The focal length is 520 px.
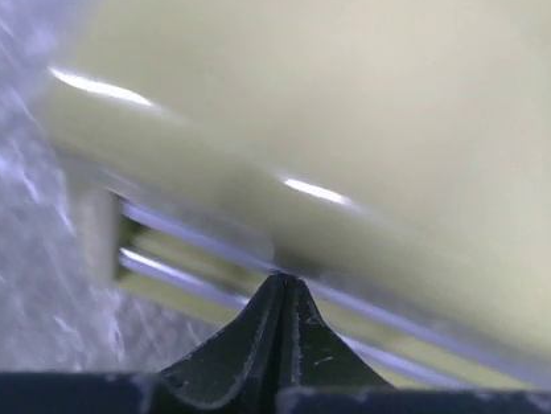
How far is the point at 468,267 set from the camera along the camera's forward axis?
0.12 metres

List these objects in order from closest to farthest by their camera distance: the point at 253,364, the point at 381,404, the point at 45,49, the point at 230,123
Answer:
the point at 381,404 < the point at 253,364 < the point at 230,123 < the point at 45,49

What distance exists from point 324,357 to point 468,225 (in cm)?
5.2

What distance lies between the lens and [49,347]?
9.65 inches

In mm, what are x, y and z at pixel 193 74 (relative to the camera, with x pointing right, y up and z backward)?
(-18, 29, -115)

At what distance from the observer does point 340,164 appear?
116 mm

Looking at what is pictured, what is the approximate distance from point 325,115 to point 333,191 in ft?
0.06

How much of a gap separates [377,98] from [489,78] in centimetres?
3.1

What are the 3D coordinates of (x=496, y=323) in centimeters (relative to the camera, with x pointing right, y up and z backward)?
(5.4, -2.8, -12.1)

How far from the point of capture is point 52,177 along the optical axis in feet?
0.89

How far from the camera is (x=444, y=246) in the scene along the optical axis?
0.382 feet

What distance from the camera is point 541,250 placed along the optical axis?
0.12m

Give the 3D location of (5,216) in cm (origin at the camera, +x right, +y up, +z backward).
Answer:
(-13.1, -0.5, -25.8)

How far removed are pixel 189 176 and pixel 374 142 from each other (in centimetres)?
4.3

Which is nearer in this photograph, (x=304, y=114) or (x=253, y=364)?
(x=253, y=364)

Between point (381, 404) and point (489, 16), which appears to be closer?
point (381, 404)

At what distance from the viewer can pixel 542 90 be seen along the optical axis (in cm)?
12.8

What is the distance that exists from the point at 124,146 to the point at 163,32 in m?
0.03

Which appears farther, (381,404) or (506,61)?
(506,61)

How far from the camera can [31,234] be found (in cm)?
25.9

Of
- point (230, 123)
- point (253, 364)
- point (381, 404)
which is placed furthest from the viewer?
point (230, 123)

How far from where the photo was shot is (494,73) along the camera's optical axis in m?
0.13
